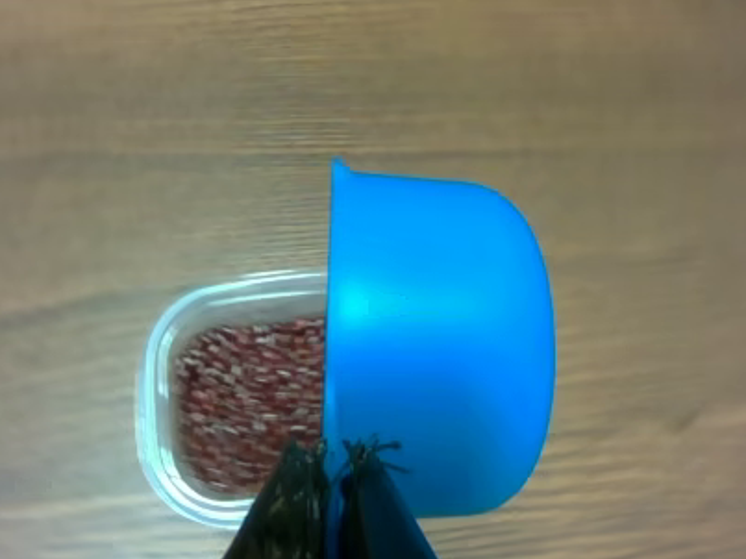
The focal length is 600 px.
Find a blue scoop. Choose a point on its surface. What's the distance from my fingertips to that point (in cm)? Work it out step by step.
Where the fingertips would meet: pixel (343, 480), depth ≈ 9.5 cm
Blue scoop: pixel (437, 311), depth ≈ 10.5 cm
Ahead = object depth - fingertip depth = 10.5 - 9.5 = 1.0 cm
Right of the fingertips ≈ 1.6 cm
Down from the fingertips ≈ -2.6 cm
Straight-line distance = sqrt(ahead^2 + right^2 + down^2) = sqrt(1.0^2 + 1.6^2 + (-2.6)^2) = 3.2 cm
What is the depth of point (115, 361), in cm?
35.2
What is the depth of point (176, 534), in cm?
32.4
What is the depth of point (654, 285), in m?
0.416
